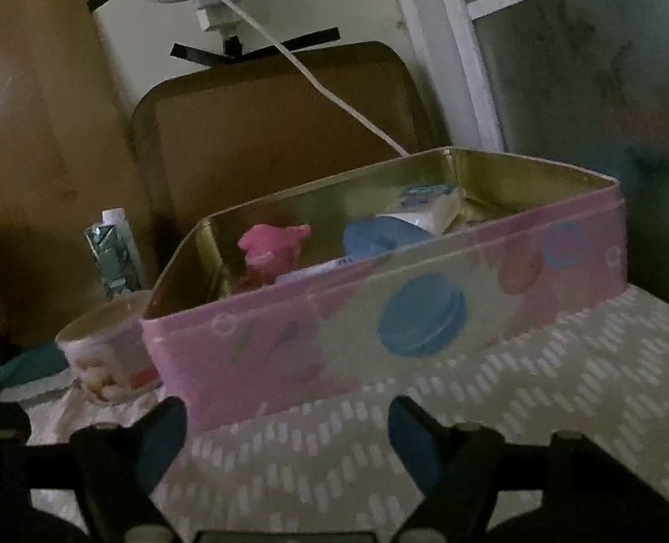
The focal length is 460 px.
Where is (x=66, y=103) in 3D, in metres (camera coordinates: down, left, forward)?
(-0.209, 0.316, 0.456)

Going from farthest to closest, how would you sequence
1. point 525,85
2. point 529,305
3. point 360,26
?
1. point 360,26
2. point 525,85
3. point 529,305

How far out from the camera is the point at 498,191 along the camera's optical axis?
402 mm

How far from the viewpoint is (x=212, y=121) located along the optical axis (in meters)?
0.49

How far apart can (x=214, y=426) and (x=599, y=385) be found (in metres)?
0.19

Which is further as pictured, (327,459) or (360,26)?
(360,26)

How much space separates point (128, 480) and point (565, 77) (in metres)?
0.47

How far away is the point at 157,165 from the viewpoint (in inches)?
19.30

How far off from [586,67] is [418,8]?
23.8cm

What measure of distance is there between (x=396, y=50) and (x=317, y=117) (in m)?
0.15

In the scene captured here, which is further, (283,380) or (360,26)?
(360,26)

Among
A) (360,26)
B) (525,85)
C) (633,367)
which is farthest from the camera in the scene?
(360,26)

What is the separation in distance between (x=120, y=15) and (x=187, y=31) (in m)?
0.09

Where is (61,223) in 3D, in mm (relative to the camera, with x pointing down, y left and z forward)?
(-64, 331, 486)

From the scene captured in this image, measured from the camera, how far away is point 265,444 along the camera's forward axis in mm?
202

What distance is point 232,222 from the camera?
0.45m

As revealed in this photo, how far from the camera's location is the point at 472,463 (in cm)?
7.6

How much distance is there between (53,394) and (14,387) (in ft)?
0.27

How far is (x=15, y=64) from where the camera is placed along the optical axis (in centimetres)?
42.9

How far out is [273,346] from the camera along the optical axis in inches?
8.37

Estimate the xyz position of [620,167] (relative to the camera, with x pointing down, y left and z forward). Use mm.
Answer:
(-100, -267, 360)

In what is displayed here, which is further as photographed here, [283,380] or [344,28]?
[344,28]

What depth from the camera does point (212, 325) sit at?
0.21 meters
